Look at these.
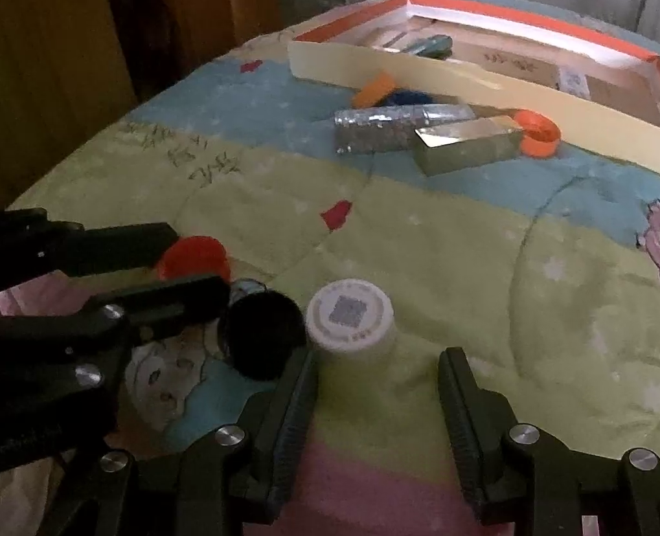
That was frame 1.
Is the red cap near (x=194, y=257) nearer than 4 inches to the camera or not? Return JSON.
{"value": false}
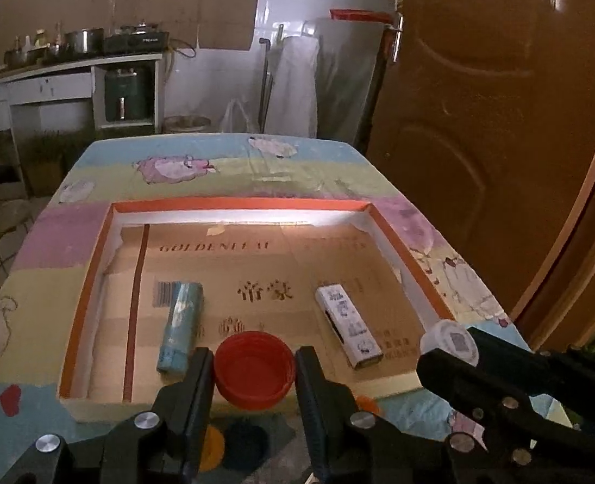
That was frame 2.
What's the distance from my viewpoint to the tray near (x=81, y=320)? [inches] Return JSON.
{"value_in": 7.8}
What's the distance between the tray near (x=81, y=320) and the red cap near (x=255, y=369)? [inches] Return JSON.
{"value_in": 6.4}
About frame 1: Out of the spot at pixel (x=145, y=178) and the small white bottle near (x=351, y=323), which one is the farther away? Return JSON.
{"value": "spot at pixel (x=145, y=178)"}
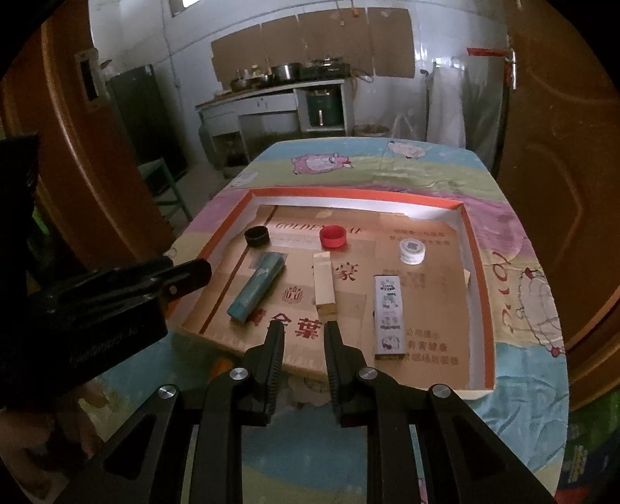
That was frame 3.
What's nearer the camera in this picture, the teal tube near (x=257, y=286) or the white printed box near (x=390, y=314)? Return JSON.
{"value": "white printed box"}
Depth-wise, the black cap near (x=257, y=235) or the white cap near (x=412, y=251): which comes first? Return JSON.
{"value": "white cap"}
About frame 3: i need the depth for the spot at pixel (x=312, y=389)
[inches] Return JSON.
{"value_in": 6.7}
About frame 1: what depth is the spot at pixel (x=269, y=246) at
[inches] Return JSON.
{"value_in": 6.7}
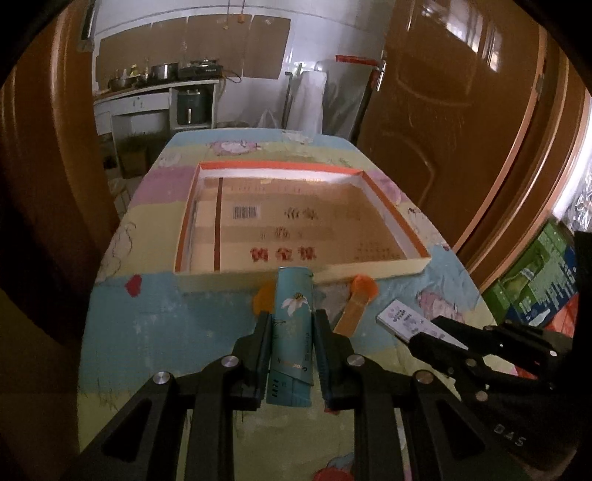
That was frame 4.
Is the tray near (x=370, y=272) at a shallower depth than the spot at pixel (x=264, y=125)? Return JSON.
{"value": true}
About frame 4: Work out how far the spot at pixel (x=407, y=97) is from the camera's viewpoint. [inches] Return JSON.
{"value_in": 26.2}
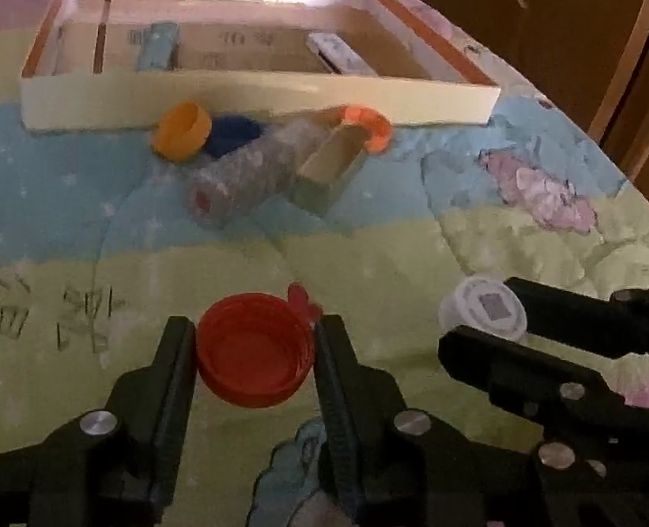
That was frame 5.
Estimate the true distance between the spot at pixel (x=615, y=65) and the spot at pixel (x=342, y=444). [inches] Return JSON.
{"value_in": 27.5}
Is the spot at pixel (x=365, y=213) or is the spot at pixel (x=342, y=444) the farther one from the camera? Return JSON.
{"value": "spot at pixel (x=365, y=213)"}
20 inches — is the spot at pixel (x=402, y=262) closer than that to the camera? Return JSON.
{"value": true}
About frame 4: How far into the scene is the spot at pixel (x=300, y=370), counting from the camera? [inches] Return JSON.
{"value_in": 4.0}
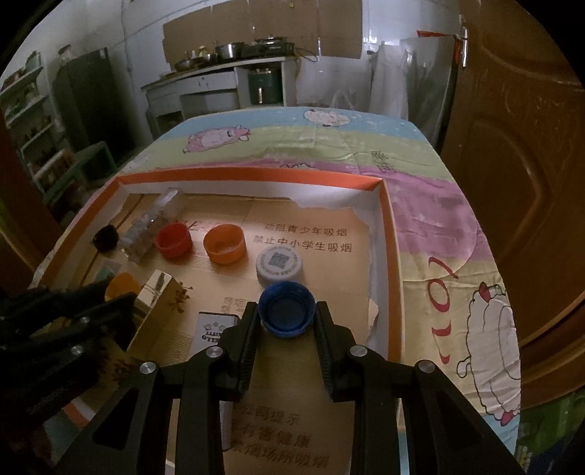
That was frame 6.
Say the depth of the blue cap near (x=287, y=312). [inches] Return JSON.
{"value_in": 4.7}
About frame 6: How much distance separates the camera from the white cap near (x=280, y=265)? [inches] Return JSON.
{"value_in": 5.3}
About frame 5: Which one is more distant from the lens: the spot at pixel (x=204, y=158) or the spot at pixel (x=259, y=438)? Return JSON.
{"value": "spot at pixel (x=204, y=158)"}
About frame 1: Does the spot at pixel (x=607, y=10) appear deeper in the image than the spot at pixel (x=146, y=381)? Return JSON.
{"value": true}
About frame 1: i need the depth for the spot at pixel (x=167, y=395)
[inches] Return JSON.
{"value_in": 5.0}
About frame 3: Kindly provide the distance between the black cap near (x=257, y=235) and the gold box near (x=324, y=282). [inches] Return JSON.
{"value_in": 4.6}
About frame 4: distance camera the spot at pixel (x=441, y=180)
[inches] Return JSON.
{"value_in": 23.5}
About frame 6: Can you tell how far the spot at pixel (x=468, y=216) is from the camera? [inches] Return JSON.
{"value_in": 7.2}
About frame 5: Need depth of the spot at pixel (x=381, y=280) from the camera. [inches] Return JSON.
{"value_in": 8.0}
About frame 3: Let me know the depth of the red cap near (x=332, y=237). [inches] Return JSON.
{"value_in": 10.4}
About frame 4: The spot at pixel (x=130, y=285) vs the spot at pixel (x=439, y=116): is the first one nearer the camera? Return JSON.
{"value": true}
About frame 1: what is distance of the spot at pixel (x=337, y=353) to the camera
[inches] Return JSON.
{"value_in": 4.8}
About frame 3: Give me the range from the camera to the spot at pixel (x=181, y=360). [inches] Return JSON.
{"value_in": 7.9}
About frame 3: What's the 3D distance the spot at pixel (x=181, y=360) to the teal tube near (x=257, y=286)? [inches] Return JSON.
{"value_in": 4.3}
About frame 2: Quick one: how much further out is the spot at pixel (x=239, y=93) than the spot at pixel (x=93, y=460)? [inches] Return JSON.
{"value_in": 73.6}
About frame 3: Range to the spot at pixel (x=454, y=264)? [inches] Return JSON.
{"value_in": 8.6}
